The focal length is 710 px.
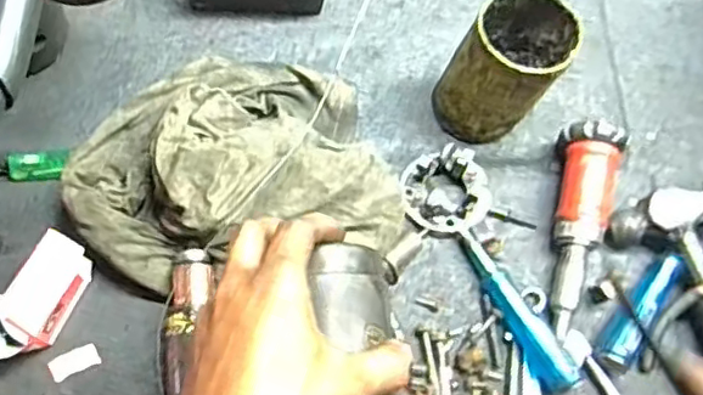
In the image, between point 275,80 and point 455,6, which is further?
point 455,6

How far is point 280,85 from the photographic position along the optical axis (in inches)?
24.65

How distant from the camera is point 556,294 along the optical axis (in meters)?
0.624

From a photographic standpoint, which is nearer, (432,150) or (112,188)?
(112,188)

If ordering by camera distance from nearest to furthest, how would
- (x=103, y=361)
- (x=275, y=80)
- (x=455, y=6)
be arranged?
(x=103, y=361), (x=275, y=80), (x=455, y=6)

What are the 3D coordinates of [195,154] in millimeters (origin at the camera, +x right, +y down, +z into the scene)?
(-118, -32, 525)

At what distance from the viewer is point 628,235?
64.1 centimetres

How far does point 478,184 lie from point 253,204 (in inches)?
8.08

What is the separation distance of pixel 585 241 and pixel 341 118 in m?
0.224

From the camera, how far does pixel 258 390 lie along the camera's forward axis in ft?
1.051

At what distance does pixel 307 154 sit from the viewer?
1.841 feet

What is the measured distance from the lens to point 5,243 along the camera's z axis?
0.573m

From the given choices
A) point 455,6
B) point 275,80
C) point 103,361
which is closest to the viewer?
point 103,361

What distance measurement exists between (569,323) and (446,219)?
0.126 metres

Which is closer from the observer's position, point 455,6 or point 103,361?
point 103,361

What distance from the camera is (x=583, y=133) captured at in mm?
645

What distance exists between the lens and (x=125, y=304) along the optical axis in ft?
1.869

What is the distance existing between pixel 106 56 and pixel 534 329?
1.438 feet

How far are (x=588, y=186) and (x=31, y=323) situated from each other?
464mm

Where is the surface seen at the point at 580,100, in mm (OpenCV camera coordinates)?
(196, -84, 706)

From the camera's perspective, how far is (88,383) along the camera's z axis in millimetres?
546

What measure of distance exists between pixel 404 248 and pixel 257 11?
10.51 inches

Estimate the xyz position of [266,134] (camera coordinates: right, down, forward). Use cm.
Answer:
(-7.0, -5.0, 57.2)
